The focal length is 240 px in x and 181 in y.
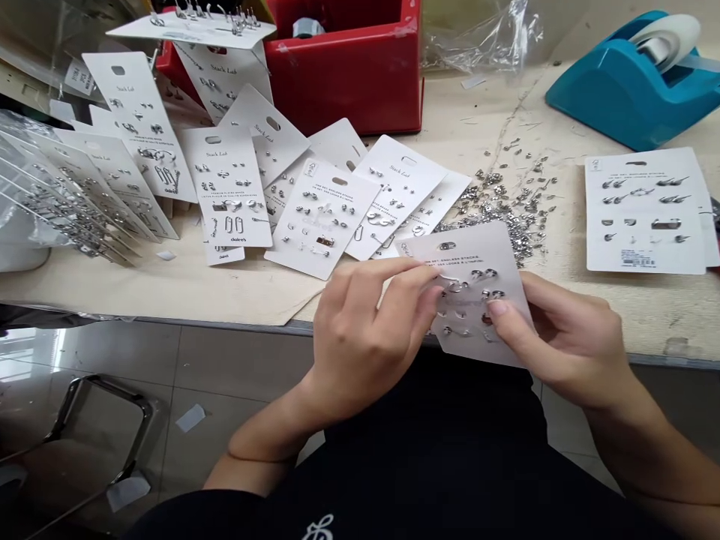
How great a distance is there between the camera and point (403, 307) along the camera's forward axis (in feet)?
0.388

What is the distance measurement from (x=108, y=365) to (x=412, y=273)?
201.1cm

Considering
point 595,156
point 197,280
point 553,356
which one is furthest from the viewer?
point 197,280

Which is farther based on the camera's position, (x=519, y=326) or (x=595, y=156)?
(x=595, y=156)

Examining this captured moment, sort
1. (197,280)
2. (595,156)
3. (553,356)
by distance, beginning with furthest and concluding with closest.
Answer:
(197,280) → (595,156) → (553,356)

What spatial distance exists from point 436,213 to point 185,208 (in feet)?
0.958

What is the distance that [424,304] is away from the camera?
147 millimetres

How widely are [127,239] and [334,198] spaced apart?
10.82 inches

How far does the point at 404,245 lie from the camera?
0.162m

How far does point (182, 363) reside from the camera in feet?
4.153

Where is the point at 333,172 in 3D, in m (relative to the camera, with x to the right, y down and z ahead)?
(-0.023, -0.114, 0.211)

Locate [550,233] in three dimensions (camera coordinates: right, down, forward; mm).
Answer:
(175, -44, 205)

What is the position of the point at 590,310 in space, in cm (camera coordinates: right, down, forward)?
(11.4, 2.7, 10.8)

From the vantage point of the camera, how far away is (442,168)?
0.203m

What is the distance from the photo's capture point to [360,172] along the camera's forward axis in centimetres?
21.1

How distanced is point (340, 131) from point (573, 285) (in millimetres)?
282

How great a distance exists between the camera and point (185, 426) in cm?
124.7

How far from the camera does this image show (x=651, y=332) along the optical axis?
0.598 feet

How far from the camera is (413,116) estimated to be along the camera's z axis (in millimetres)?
241

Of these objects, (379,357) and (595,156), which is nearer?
(379,357)

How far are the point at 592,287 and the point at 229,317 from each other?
36.8cm

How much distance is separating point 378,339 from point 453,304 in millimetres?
76
